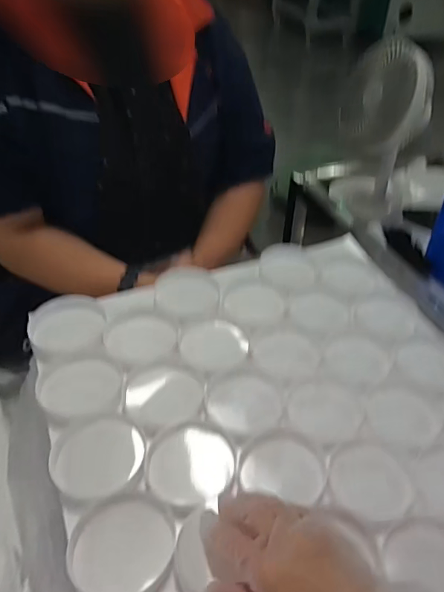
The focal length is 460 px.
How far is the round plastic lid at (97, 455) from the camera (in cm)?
40.2
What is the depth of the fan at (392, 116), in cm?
76.0
